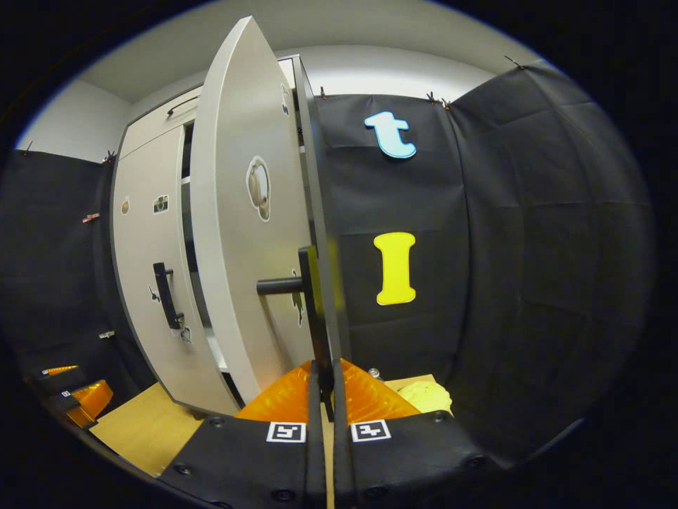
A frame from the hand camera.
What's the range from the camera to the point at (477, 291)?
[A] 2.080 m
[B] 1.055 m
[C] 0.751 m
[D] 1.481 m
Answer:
C
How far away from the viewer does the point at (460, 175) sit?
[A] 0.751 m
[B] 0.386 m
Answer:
A
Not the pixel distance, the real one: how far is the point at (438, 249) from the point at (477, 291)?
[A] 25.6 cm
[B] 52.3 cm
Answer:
A
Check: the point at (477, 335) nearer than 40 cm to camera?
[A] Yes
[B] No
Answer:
B
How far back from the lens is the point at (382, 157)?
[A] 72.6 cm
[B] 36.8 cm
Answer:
A
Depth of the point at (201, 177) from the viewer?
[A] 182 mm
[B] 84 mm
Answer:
B
